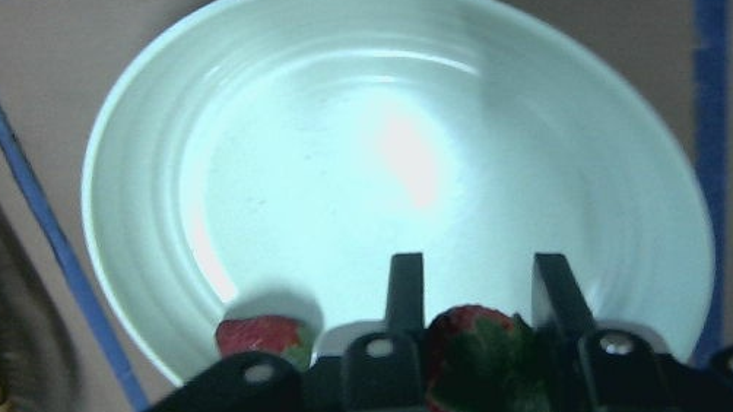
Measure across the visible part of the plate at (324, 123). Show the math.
Real span ≈ 18.2 cm
Edges: (82, 187), (685, 157)
Span in the image = sqrt((685 - 82)^2 + (187 - 157)^2) = 604 px
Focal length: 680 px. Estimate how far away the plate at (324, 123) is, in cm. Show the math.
Distance = focal length * real span / span in the image = 680 * 18.2 / 604 = 20.5 cm
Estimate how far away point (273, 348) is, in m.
0.240
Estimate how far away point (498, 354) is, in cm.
13.3
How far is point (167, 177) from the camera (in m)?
0.227
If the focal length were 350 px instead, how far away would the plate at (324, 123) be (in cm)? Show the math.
Distance = focal length * real span / span in the image = 350 * 18.2 / 604 = 10.5 cm
